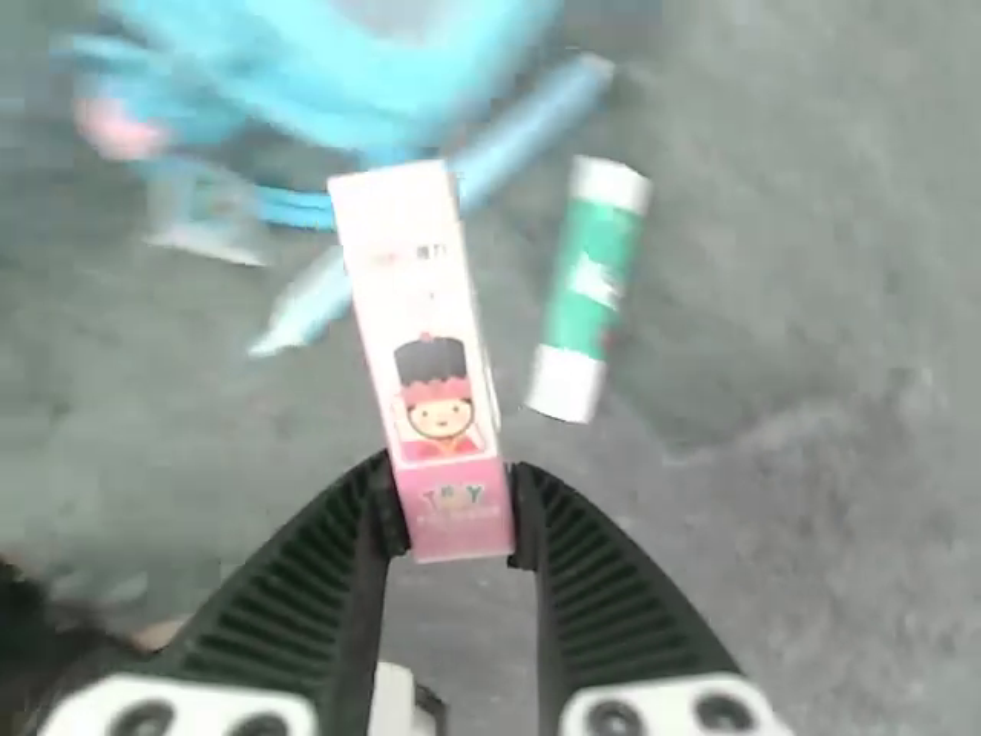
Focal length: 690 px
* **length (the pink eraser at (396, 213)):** 2.7 in
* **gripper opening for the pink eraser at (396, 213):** 0.7 in
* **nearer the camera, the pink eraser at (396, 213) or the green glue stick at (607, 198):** The pink eraser
